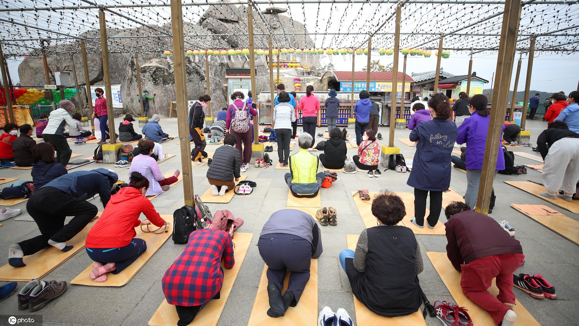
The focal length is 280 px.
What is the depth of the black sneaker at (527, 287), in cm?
268.6
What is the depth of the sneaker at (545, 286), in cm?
263.3
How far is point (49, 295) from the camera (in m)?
2.521
